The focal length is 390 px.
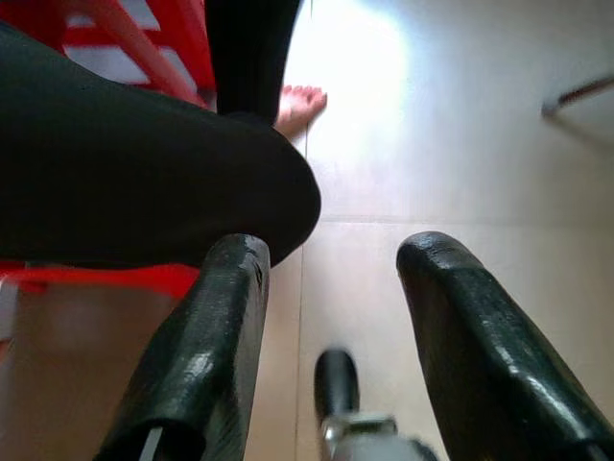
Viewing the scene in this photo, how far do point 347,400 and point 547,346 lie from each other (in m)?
0.581

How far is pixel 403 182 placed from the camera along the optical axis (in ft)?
2.319

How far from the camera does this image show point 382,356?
0.638m

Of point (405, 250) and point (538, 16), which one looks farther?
point (538, 16)

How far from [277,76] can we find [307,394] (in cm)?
48.0

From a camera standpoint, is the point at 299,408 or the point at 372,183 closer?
the point at 299,408

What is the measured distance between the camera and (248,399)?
7.3 centimetres

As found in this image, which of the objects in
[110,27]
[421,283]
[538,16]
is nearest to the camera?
[421,283]

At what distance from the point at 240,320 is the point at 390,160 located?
686mm

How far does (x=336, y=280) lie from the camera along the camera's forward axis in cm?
66.8

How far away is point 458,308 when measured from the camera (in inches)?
2.71

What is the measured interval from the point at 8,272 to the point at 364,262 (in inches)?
22.30

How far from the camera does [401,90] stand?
752mm

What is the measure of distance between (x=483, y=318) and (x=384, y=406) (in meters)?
0.625

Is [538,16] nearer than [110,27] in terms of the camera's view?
No

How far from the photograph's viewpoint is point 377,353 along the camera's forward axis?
2.097ft

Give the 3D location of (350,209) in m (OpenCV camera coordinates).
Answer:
(0.070, -0.032, 0.699)

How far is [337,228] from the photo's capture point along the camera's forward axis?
2.267ft

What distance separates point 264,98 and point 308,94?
0.825ft

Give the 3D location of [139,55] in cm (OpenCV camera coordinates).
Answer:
(-20.2, -20.2, 45.3)

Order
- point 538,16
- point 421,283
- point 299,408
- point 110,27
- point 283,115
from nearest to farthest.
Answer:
point 421,283
point 110,27
point 299,408
point 283,115
point 538,16

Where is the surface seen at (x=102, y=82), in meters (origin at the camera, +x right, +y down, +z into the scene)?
(-0.102, -0.071, 0.187)

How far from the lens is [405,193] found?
70.2cm
